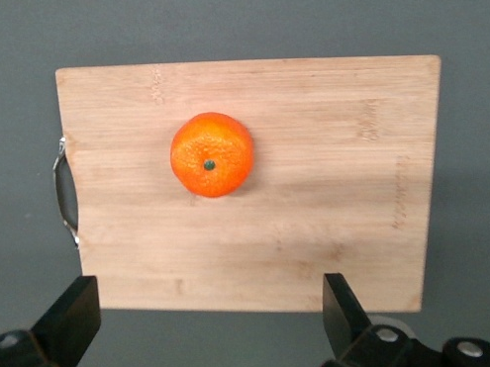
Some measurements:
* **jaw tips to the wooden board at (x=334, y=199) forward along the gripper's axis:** 18.3 centimetres
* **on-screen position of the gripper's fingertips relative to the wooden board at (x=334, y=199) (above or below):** below
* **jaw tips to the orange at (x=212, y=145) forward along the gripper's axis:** 12.9 centimetres
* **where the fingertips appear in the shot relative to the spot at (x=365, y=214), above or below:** below
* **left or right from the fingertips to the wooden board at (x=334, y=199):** right
